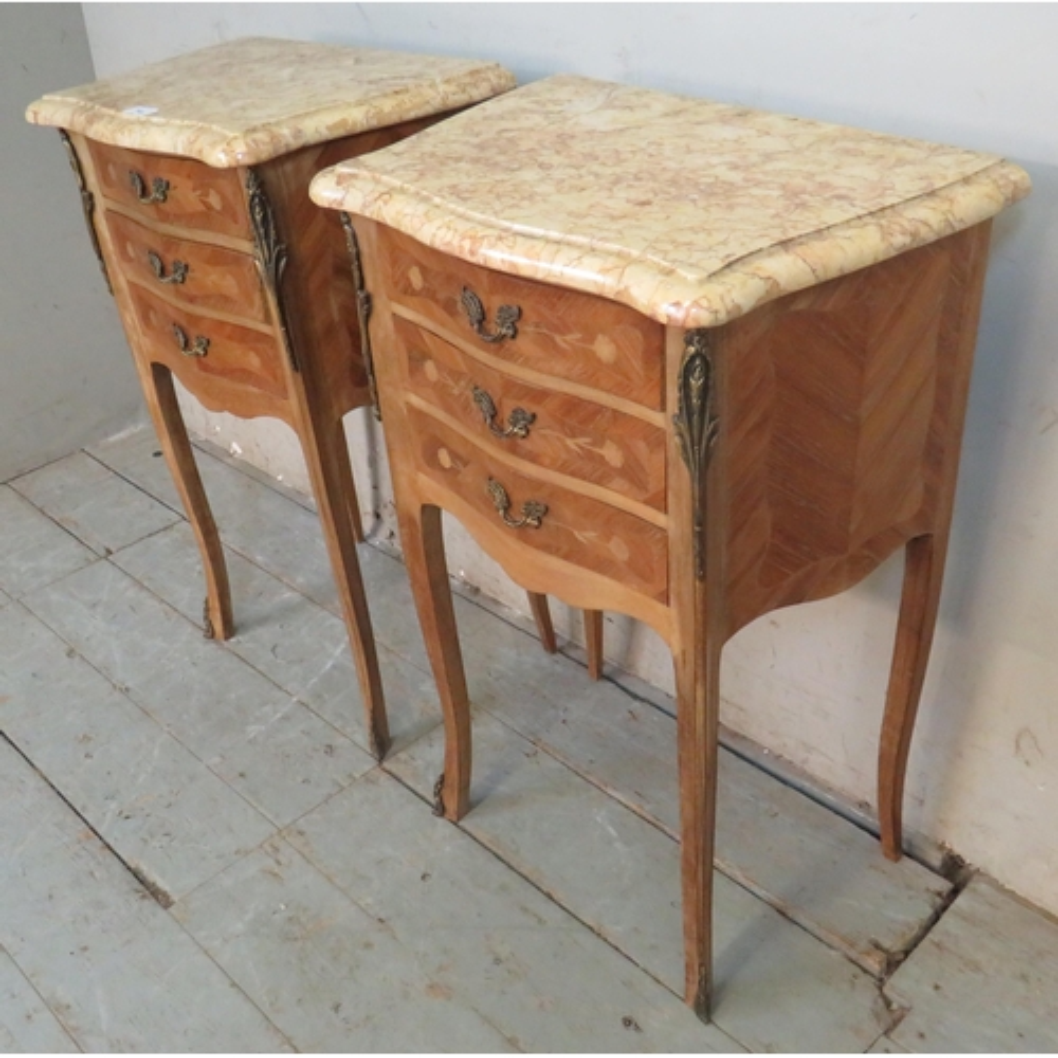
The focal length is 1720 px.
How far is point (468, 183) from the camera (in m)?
1.315
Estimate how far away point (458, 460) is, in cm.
144.4
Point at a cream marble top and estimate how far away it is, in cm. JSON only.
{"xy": [667, 197], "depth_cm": 125.8}
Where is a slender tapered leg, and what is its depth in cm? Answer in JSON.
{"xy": [697, 813], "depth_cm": 139.3}
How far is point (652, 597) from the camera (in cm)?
132.7
